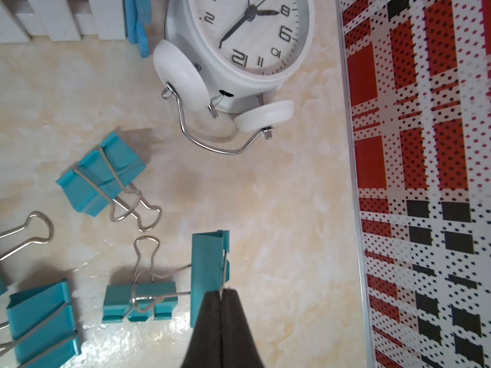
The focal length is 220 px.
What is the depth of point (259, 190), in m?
0.213
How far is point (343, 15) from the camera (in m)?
0.326
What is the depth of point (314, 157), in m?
0.237
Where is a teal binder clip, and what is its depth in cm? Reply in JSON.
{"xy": [39, 309], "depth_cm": 13.6}
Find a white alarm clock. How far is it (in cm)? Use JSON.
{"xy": [236, 45], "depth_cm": 15.8}
